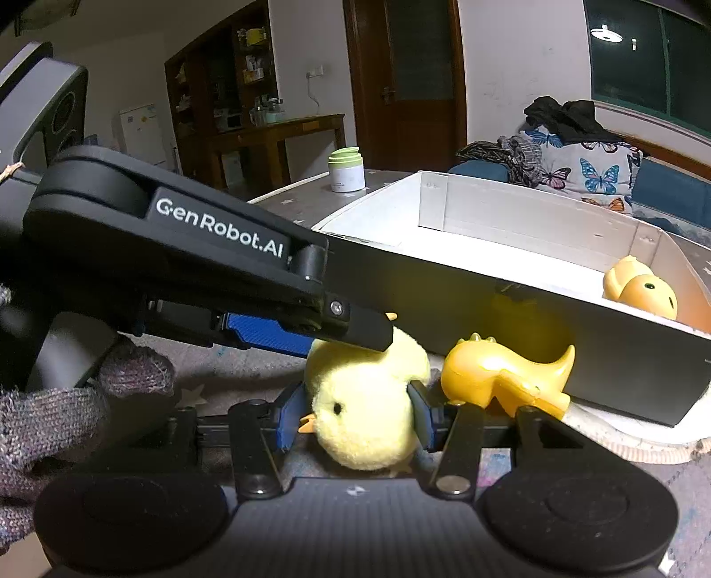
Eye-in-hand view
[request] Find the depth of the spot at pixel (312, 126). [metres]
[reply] 2.03 m
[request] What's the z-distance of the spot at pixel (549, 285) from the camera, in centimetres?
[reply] 14 cm
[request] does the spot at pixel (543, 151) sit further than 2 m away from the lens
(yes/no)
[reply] no
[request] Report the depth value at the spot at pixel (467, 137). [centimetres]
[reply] 179 cm
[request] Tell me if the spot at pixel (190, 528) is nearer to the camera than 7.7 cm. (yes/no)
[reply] yes
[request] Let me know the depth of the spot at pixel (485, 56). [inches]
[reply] 56 in
